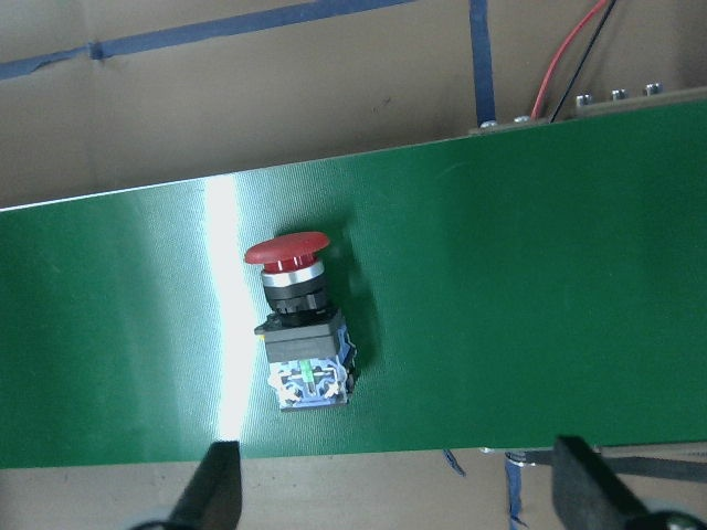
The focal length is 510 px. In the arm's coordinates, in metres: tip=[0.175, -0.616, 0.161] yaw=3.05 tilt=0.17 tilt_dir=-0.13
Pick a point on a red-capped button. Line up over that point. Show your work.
Red-capped button: pixel (288, 253)
Where the gripper would land: (413, 361)
Offset right in the image ≈ -0.052 m
Offset up in the image ≈ 0.056 m
Image right, in the arm's axes = (cos(yaw), sin(yaw)) = (cos(3.05), sin(3.05)) = (-0.996, 0.091)
Image up, in the arm's axes = (-sin(yaw), cos(yaw)) = (-0.091, -0.996)
Move = offset right · image right + offset up · image up = -0.052 · (-0.996, 0.091) + 0.056 · (-0.091, -0.996) = (0.047, -0.061) m
Target = tip + move = (0.175, -0.616) + (0.047, -0.061) = (0.222, -0.677) m
Length of the move = √(0.047² + (-0.061)²) = 0.077 m
Lined up to begin with (within 0.02 m)? 0.077 ≥ 0.02, so no
